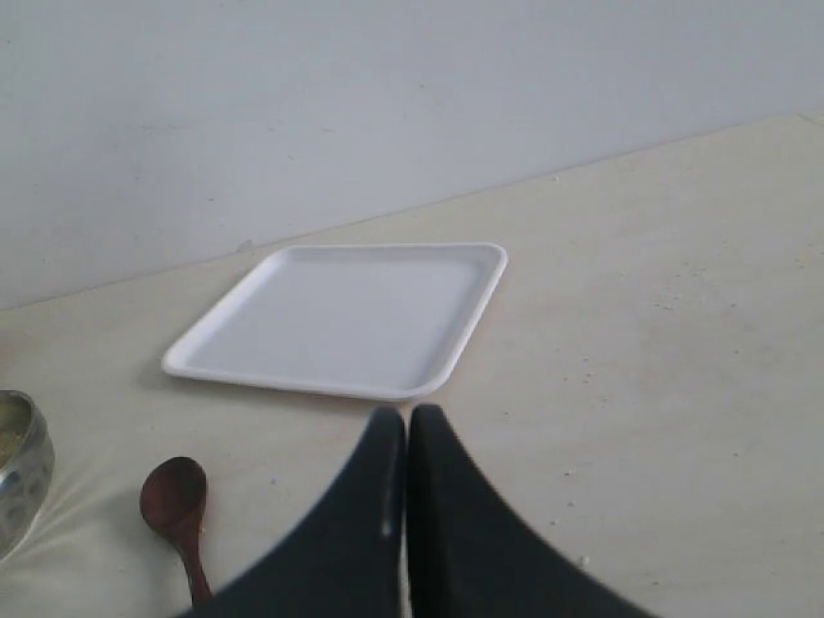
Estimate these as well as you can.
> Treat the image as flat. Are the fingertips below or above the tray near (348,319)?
below
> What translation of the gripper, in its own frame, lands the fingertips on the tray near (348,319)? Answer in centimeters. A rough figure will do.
5 centimeters left, 14 centimeters down, 38 centimeters forward
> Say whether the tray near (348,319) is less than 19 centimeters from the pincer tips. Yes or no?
no
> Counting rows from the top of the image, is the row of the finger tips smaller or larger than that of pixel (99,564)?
smaller
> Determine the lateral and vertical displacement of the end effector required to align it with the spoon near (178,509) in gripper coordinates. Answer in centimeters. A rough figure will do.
13 centimeters left, 19 centimeters down
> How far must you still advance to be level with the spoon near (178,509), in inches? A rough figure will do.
~8 inches
